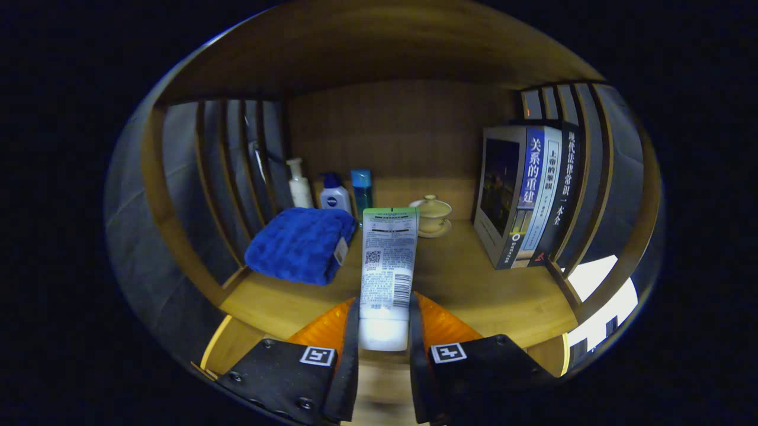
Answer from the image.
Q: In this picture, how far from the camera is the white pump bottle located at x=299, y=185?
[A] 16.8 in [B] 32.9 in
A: A
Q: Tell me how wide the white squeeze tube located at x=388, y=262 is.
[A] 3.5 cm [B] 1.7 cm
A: A
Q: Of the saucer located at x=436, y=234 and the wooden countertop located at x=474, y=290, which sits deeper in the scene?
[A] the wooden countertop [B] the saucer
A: B
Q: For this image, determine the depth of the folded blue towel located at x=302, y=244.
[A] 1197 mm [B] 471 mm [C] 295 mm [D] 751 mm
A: C
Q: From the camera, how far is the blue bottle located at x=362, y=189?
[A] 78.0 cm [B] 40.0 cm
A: B
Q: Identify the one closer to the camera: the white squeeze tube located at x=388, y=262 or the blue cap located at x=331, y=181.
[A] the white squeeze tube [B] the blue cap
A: A
